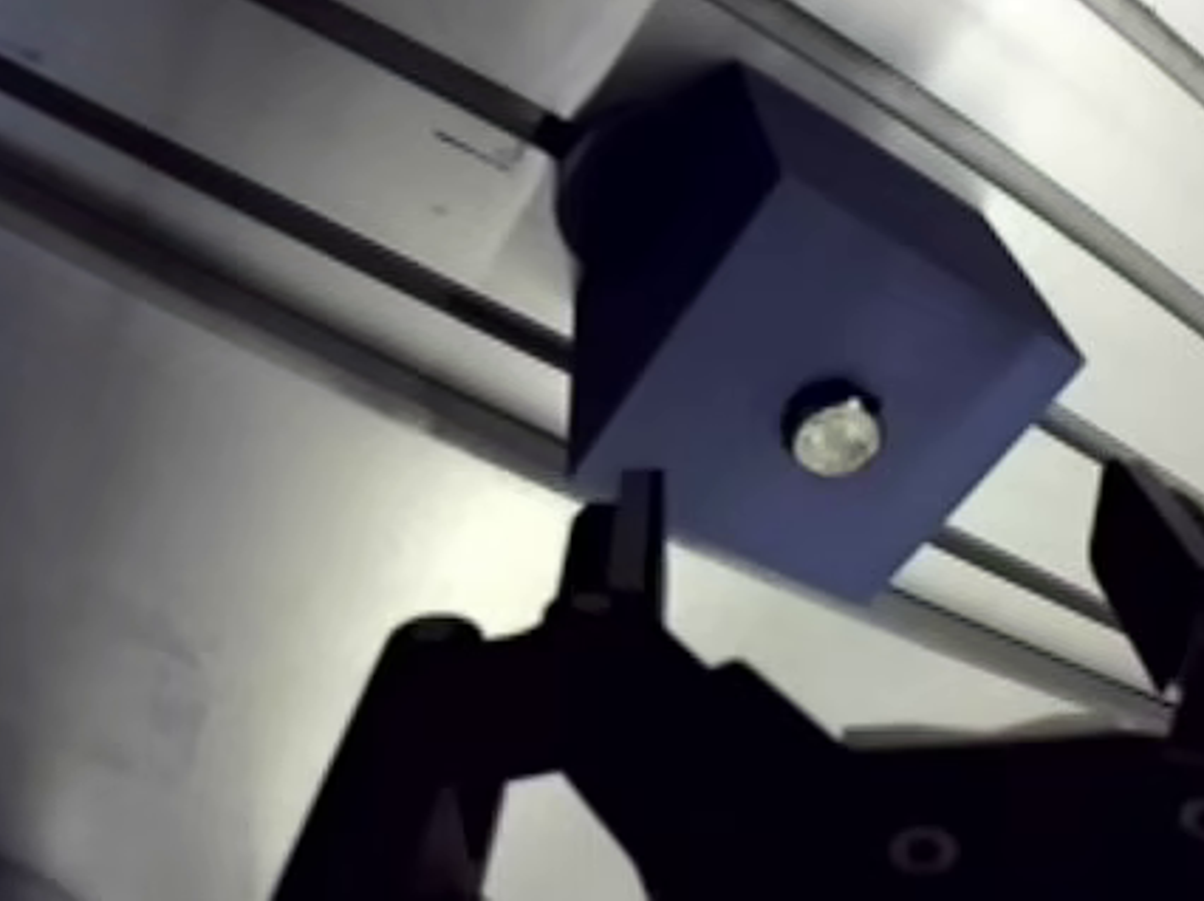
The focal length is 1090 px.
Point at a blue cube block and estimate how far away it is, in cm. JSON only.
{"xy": [818, 317], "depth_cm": 19.4}
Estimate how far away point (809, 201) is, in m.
0.182
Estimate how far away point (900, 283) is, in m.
0.192
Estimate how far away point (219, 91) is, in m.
0.230
